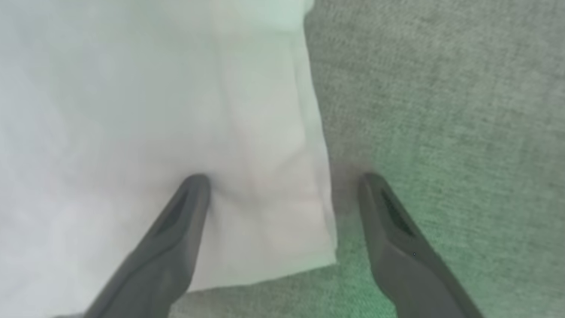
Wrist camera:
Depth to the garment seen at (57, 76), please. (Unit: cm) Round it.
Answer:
It's about 10 centimeters away.
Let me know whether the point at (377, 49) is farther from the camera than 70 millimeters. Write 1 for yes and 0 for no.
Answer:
1
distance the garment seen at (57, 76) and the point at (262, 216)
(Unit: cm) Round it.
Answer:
About 7 centimeters, straight-line.
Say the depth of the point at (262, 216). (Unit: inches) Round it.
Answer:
Around 5 inches.
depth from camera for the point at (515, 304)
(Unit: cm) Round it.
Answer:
Its depth is about 13 centimeters.
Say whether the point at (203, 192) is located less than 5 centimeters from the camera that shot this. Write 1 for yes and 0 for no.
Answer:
0
